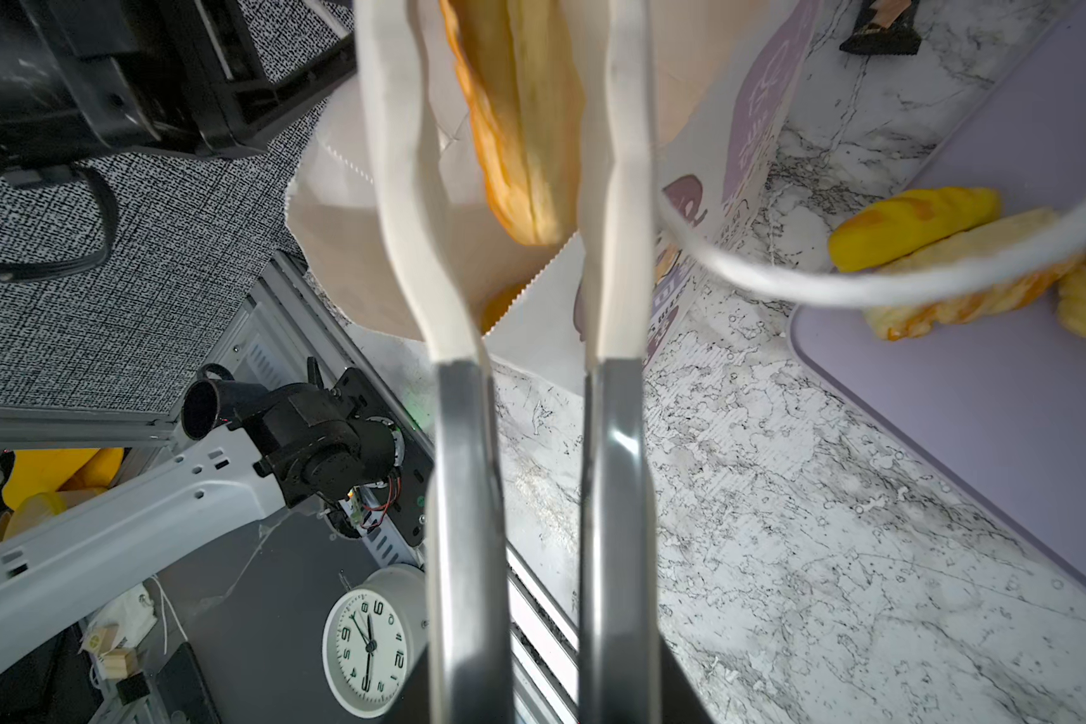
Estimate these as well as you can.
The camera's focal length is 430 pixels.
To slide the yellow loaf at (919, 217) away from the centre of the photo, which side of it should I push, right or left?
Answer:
Left
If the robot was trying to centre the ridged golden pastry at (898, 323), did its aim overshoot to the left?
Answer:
Yes
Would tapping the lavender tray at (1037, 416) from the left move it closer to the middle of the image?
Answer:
No
